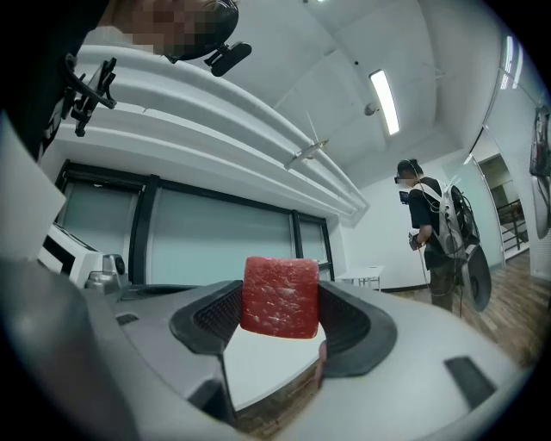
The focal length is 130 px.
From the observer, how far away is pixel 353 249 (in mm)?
2782

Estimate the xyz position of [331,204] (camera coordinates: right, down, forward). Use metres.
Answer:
(0.978, -0.301, 2.276)

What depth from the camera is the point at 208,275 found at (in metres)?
0.98

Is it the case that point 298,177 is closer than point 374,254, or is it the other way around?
point 298,177

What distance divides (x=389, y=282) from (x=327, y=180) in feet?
8.45

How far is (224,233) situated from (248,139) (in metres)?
0.84

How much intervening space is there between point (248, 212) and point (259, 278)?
136.4 centimetres

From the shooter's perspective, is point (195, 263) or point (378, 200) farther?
point (378, 200)

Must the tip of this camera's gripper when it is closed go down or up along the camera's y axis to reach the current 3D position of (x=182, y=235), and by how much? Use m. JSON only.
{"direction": "down", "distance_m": 0.065}

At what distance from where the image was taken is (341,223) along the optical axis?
2.32 metres

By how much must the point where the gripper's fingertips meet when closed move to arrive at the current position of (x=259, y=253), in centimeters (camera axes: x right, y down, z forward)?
(-18.6, 30.2, 128.2)

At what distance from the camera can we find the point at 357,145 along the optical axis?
241.8cm

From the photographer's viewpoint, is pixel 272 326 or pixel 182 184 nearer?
pixel 272 326

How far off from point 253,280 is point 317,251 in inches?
87.17

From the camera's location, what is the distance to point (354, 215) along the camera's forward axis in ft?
9.51

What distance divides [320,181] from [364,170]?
7.115 feet

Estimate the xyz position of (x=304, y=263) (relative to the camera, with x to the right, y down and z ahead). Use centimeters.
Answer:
(2.1, 3.4, 9.9)

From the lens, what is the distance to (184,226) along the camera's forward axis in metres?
0.95

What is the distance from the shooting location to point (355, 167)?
2.92m

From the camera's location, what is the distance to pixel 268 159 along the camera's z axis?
1167 mm

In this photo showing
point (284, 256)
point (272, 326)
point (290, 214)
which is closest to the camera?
point (272, 326)

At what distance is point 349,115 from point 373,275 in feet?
8.42

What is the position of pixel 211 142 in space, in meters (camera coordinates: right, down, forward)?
(-0.516, -0.614, 0.869)

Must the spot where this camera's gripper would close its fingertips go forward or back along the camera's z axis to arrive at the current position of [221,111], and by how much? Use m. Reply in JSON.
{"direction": "forward", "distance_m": 0.557}

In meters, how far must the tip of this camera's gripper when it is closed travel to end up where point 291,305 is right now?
0.03

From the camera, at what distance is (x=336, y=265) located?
7.123 feet

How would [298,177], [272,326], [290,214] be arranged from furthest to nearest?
[290,214] → [298,177] → [272,326]
